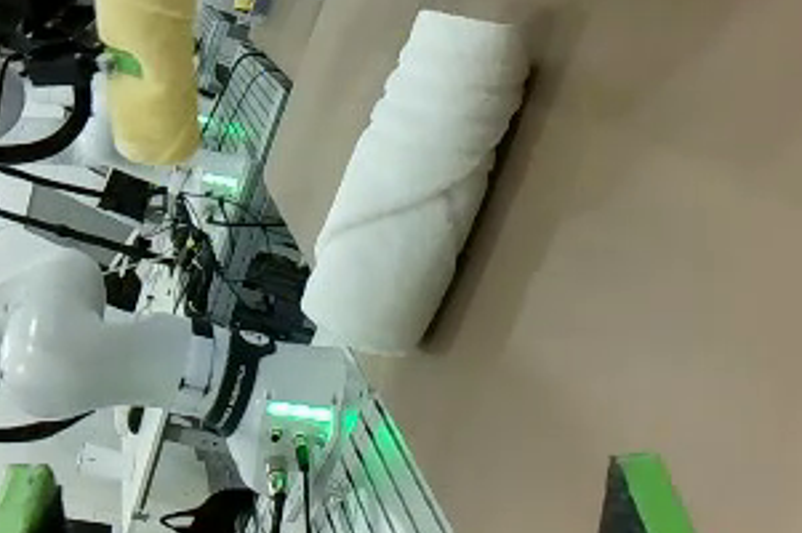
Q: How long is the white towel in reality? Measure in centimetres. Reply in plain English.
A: Best guess, 21.4 cm.
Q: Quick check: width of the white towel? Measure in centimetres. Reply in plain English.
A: My estimate is 8.5 cm.
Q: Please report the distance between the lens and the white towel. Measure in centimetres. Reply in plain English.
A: I'd say 56.2 cm.
